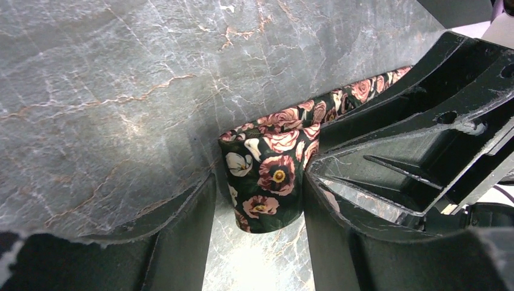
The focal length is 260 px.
Robot, how far are your fingertips from the floral fabric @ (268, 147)?

1.0 inches

